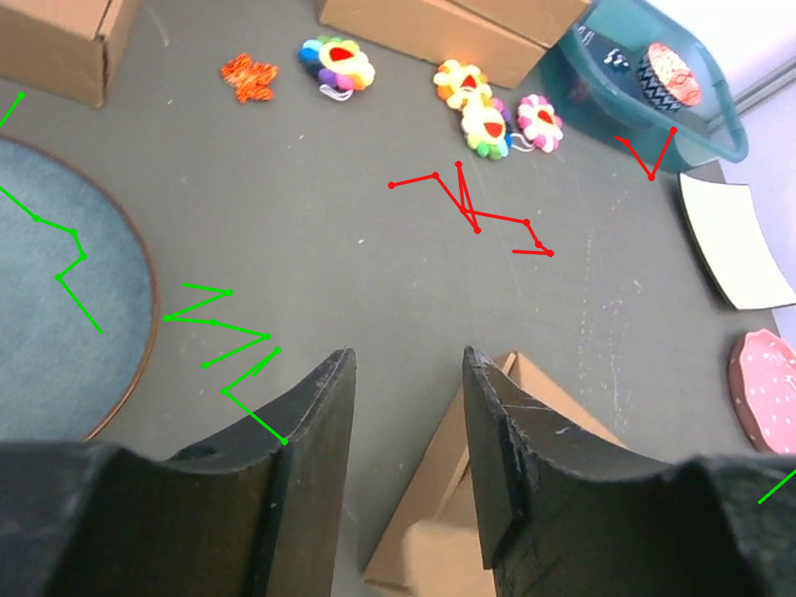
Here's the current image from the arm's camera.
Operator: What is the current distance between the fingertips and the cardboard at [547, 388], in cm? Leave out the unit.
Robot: 25.8
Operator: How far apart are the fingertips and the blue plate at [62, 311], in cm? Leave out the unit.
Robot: 23.7
